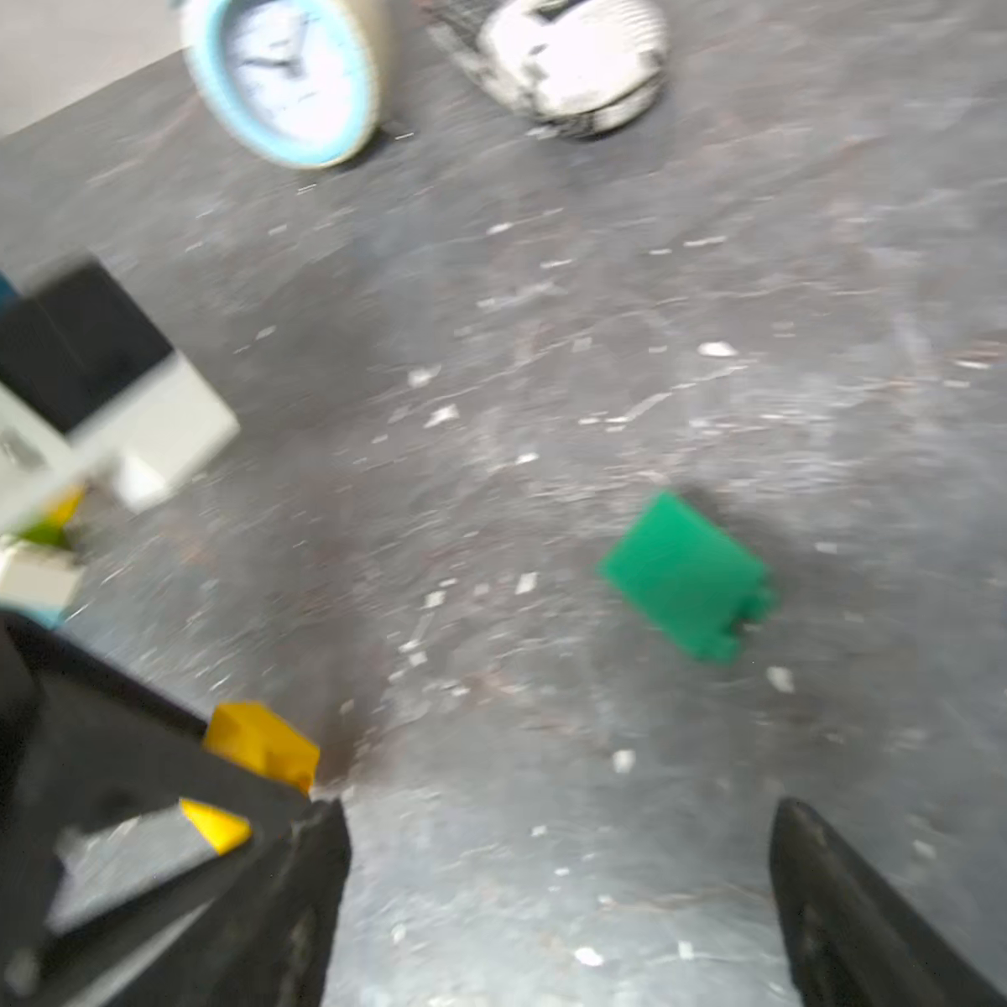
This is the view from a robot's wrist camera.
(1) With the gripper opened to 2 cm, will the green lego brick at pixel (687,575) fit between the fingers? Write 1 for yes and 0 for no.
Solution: 0
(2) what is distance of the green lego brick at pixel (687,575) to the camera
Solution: 16.3 cm
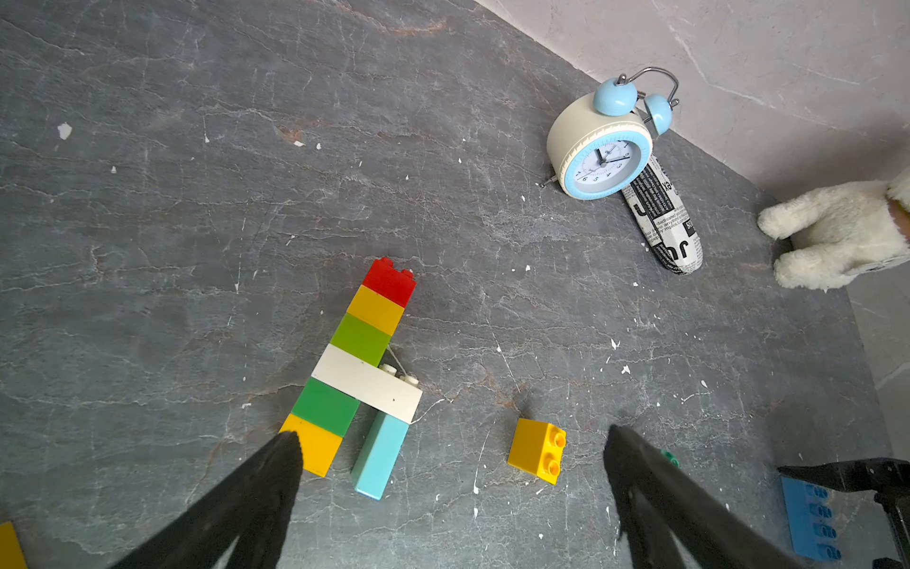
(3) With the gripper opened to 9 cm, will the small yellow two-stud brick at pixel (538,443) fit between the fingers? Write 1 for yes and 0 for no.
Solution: 1
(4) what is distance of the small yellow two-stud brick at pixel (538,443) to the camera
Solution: 21.6 cm
